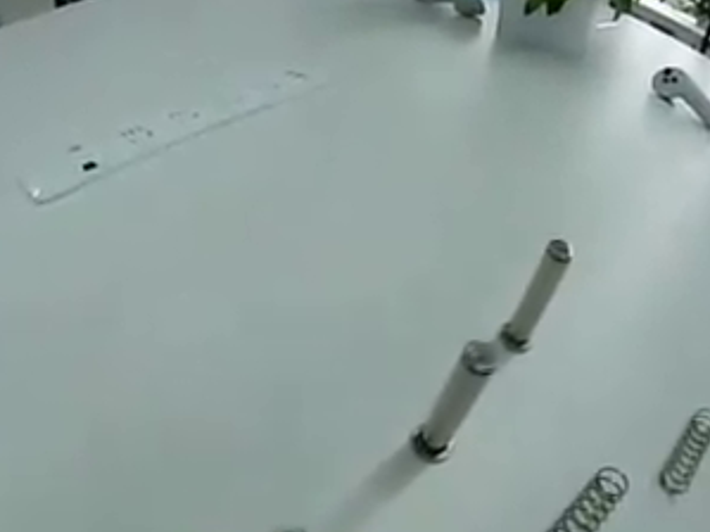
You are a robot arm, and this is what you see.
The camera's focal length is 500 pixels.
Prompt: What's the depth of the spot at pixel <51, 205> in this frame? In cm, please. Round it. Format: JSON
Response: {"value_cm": 27}

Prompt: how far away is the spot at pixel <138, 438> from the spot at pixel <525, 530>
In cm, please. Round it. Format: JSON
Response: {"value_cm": 15}

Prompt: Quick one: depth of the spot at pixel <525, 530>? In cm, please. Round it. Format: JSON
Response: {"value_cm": 16}

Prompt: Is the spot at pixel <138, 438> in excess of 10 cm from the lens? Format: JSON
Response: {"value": true}

